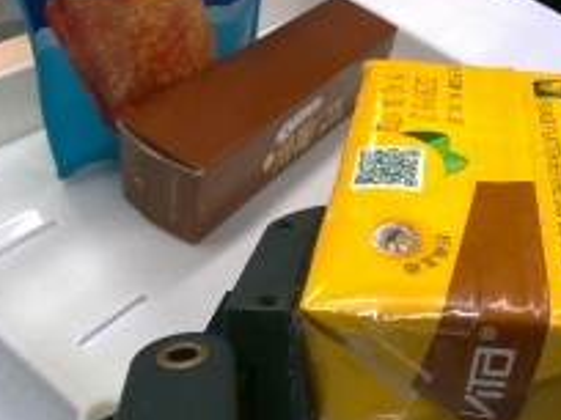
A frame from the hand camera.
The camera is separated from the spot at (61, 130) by 31.6 cm.
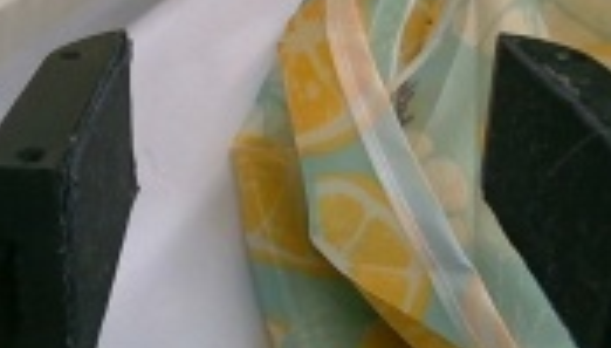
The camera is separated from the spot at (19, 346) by 7.7 cm.
